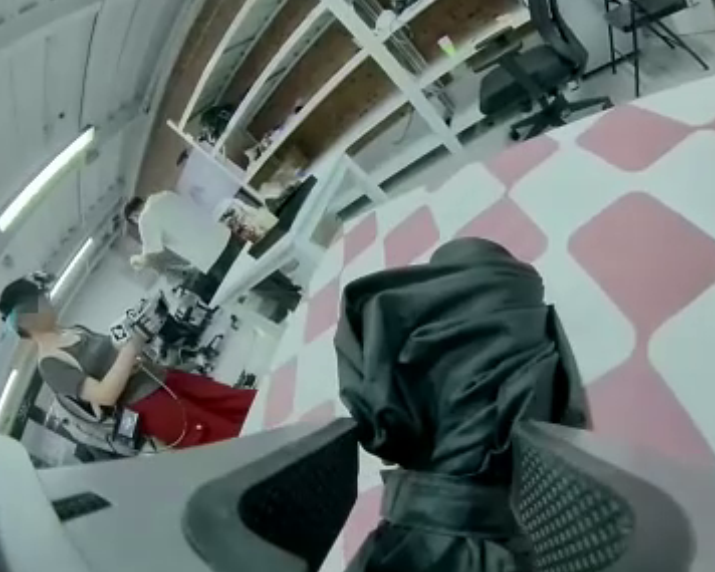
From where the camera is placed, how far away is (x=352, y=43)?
7.378 ft

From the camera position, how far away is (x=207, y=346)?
4396 mm

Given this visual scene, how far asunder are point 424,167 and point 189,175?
2982 mm

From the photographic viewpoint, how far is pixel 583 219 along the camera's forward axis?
0.16 meters

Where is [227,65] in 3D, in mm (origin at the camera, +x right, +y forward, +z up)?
(-1314, 2481, 2006)

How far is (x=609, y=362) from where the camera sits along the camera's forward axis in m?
0.11

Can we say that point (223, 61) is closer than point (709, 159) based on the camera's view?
No

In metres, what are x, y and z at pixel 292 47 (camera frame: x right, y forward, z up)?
(-0.572, 1.942, 1.733)

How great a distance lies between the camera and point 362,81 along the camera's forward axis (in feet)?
8.23

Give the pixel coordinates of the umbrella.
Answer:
[450, 364]

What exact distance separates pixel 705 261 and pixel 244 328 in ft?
13.12

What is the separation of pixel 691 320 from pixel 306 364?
33.6 cm

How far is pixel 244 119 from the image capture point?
2873 mm

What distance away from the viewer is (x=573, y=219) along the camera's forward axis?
163 millimetres

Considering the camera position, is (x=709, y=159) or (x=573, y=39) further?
(x=573, y=39)

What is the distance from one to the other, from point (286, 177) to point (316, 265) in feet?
8.30

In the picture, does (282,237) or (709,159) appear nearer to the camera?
(709,159)

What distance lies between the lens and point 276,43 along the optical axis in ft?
7.95
